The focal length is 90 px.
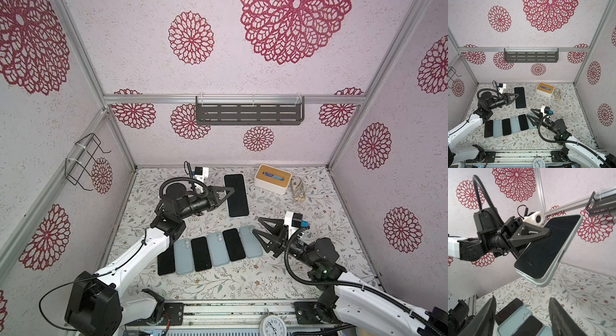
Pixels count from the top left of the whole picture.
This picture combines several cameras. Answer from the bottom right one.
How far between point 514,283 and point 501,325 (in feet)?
1.00

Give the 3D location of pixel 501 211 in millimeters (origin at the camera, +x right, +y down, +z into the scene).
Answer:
(-236, -290, 698)

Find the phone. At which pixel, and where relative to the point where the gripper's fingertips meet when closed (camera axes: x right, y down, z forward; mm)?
(546, 249), offset (34, -52, 67)

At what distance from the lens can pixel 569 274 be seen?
0.67 metres

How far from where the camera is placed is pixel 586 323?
1.198 feet

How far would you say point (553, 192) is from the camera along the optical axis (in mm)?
750

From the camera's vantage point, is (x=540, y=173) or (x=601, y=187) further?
(x=540, y=173)

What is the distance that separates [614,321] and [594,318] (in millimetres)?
56

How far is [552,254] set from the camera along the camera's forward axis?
150 mm

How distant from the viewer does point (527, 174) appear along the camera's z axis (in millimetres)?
774

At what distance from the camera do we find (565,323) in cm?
6.6

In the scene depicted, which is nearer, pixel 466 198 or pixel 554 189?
pixel 466 198

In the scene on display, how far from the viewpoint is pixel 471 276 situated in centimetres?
64.2

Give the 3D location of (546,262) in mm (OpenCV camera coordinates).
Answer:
(21, 14, 143)

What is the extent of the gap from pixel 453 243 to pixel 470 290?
1.774 feet

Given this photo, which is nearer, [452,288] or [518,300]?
[518,300]

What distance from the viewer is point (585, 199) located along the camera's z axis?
22.10 inches

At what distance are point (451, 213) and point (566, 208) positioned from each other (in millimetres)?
758
